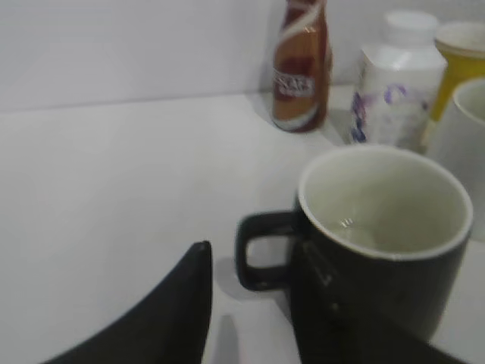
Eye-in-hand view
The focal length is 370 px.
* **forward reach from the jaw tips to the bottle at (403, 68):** 19.0 cm
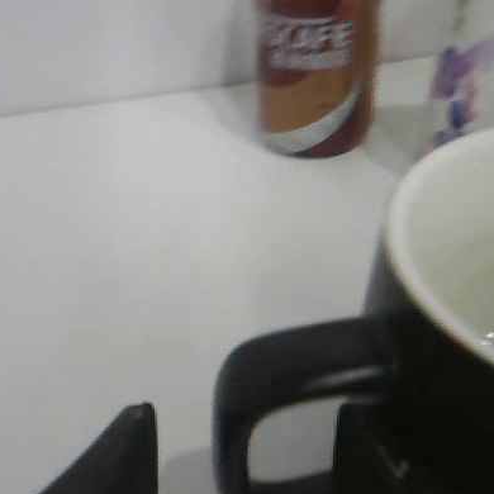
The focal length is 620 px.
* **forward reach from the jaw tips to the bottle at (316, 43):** 17.7 cm
